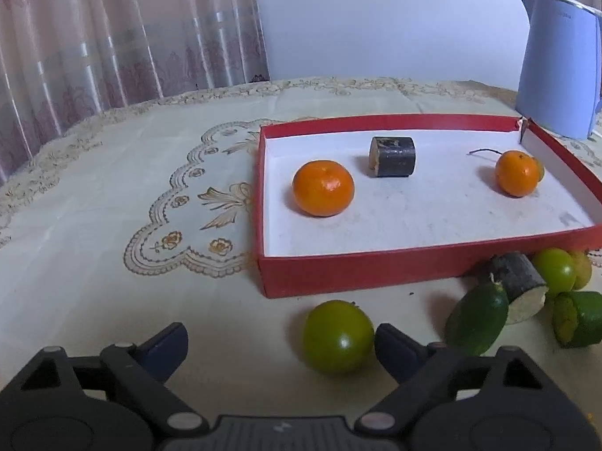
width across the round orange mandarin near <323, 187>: 4.5 cm
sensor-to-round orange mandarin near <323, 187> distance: 22.1 cm
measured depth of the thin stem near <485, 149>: 29.2 cm
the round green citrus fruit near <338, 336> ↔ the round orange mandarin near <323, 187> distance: 11.6 cm
